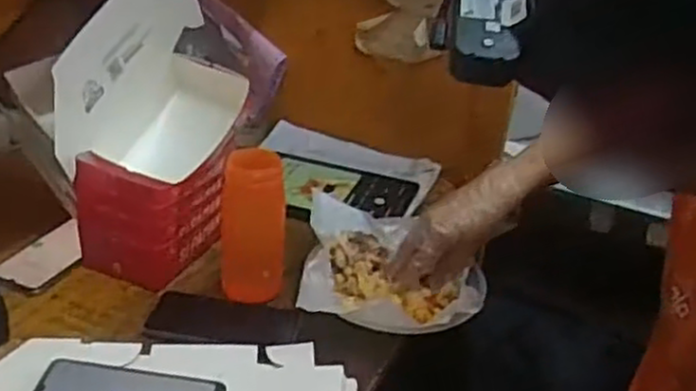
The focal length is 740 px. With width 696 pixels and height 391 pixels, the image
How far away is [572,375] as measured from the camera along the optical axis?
885 millimetres

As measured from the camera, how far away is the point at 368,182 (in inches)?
43.48

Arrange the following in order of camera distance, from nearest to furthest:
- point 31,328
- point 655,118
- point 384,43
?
point 655,118
point 31,328
point 384,43

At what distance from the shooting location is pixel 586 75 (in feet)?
1.67

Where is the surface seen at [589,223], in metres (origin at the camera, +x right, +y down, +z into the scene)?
(0.376, 0.044, 1.153)

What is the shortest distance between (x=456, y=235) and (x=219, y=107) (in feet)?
1.08

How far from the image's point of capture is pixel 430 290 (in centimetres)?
86.5

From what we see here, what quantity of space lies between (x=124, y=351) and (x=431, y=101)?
0.62m

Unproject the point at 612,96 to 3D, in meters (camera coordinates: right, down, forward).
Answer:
(0.174, -0.065, 0.487)

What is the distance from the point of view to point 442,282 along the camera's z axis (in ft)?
2.86

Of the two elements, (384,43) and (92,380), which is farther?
(384,43)

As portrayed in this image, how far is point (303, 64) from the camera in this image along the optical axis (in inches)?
47.48

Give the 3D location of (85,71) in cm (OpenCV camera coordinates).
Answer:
(-28.9, -13.7, 81.6)

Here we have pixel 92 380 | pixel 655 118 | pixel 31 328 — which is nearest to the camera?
pixel 655 118

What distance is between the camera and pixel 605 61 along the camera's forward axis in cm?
50.6

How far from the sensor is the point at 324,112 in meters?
1.22

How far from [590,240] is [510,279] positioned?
0.14 m

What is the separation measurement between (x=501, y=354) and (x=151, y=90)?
1.894 ft

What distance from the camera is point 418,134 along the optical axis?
117.8cm

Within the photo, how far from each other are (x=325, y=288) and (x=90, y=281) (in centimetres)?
27.6

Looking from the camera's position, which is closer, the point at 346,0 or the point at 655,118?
the point at 655,118

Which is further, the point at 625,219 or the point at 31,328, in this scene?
the point at 625,219

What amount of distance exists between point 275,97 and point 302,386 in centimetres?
62.4
